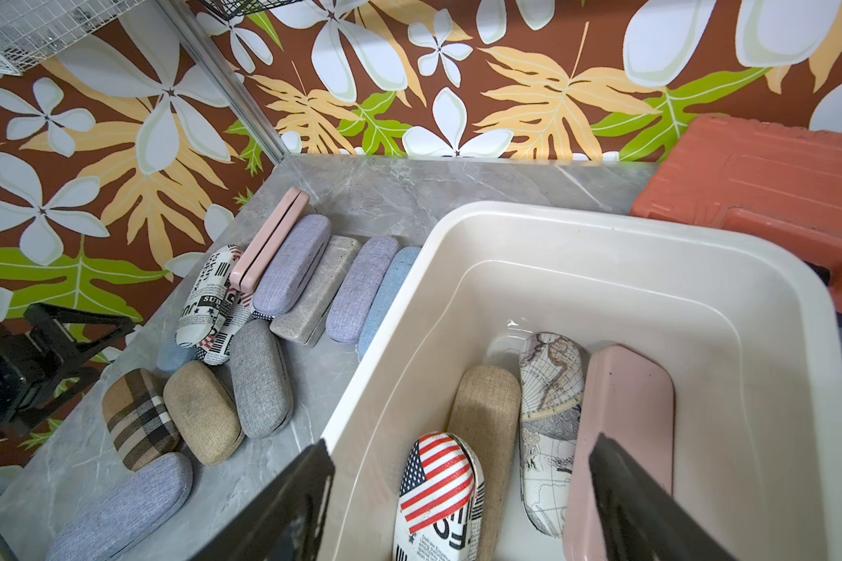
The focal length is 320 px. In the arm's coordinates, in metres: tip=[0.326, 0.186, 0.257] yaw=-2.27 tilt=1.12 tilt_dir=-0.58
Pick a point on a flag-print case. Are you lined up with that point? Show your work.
Flag-print case: pixel (435, 479)
Where the gripper would land if lowered straight down: (518, 511)
Gap right in the picture ≈ -0.048 m
Gap up in the picture ≈ 0.013 m
Picture right, in the arm's axes = (cos(yaw), sin(yaw)) = (cos(-2.27), sin(-2.27)) = (-0.644, -0.765)
Picture up, in the arm's axes = (-sin(yaw), cos(yaw)) = (0.765, -0.644)
Move = gap right × picture right + gap up × picture up = -0.048 × (-0.644, -0.765) + 0.013 × (0.765, -0.644) = (0.041, 0.028) m
Target = tip + move = (0.326, 0.186) + (0.041, 0.028) = (0.367, 0.214) m
Distance to move = √(0.041² + 0.028²) = 0.050 m
Lined up (within 0.02 m)? 0.050 ≥ 0.02, so no
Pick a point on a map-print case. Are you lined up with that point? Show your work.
Map-print case: pixel (550, 392)
Where the gripper would land if lowered straight down: (518, 511)
Gap right in the picture ≈ 0.042 m
Gap up in the picture ≈ 0.084 m
Picture right, in the arm's axes = (cos(yaw), sin(yaw)) = (cos(-2.27), sin(-2.27)) = (-0.644, -0.765)
Picture up, in the arm's axes = (-sin(yaw), cos(yaw)) = (0.765, -0.644)
Move = gap right × picture right + gap up × picture up = 0.042 × (-0.644, -0.765) + 0.084 × (0.765, -0.644) = (0.037, -0.086) m
Target = tip + move = (0.326, 0.186) + (0.037, -0.086) = (0.363, 0.100) m
Distance to move = √(0.037² + (-0.086)²) = 0.094 m
Lined up (within 0.02 m)? 0.094 ≥ 0.02, so no
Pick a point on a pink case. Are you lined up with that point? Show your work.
Pink case: pixel (626, 392)
Where the gripper would land if lowered straight down: (518, 511)
Gap right in the picture ≈ 0.104 m
Gap up in the picture ≈ 0.075 m
Picture right, in the arm's axes = (cos(yaw), sin(yaw)) = (cos(-2.27), sin(-2.27)) = (-0.644, -0.765)
Picture up, in the arm's axes = (-sin(yaw), cos(yaw)) = (0.765, -0.644)
Move = gap right × picture right + gap up × picture up = 0.104 × (-0.644, -0.765) + 0.075 × (0.765, -0.644) = (-0.010, -0.128) m
Target = tip + move = (0.326, 0.186) + (-0.010, -0.128) = (0.316, 0.058) m
Distance to move = √((-0.010)² + (-0.128)²) = 0.128 m
Lined up (within 0.02 m)? 0.128 ≥ 0.02, so no
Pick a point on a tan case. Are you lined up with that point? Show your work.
Tan case: pixel (485, 407)
Where the gripper would land if lowered straight down: (518, 511)
Gap right in the picture ≈ -0.017 m
Gap up in the picture ≈ 0.072 m
Picture right, in the arm's axes = (cos(yaw), sin(yaw)) = (cos(-2.27), sin(-2.27)) = (-0.644, -0.765)
Picture up, in the arm's axes = (-sin(yaw), cos(yaw)) = (0.765, -0.644)
Move = gap right × picture right + gap up × picture up = -0.017 × (-0.644, -0.765) + 0.072 × (0.765, -0.644) = (0.066, -0.033) m
Target = tip + move = (0.326, 0.186) + (0.066, -0.033) = (0.392, 0.153) m
Distance to move = √(0.066² + (-0.033)²) = 0.074 m
Lined up (within 0.02 m)? 0.074 ≥ 0.02, so no
